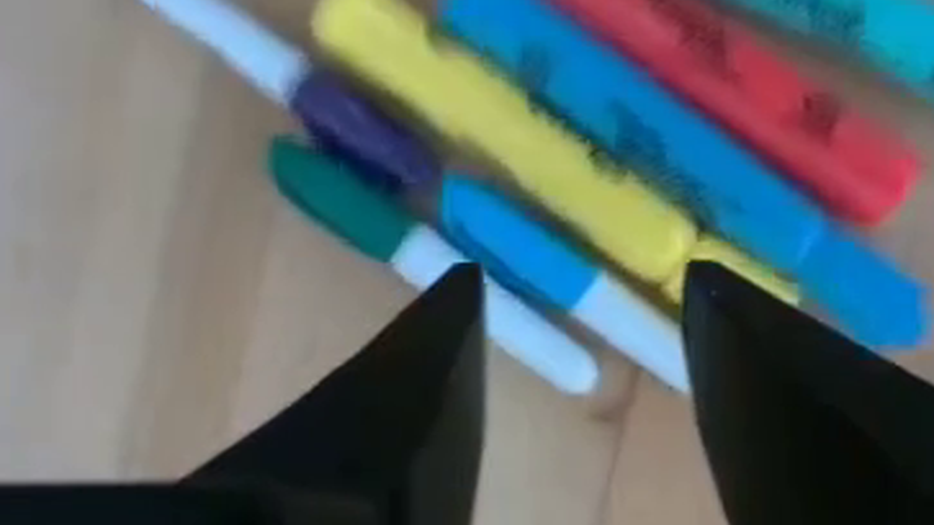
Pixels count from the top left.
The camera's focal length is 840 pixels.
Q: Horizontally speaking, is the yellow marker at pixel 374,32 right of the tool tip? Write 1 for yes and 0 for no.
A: 0
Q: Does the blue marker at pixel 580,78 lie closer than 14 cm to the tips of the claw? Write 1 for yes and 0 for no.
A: 1
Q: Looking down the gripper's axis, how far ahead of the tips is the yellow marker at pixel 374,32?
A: 0.085 m
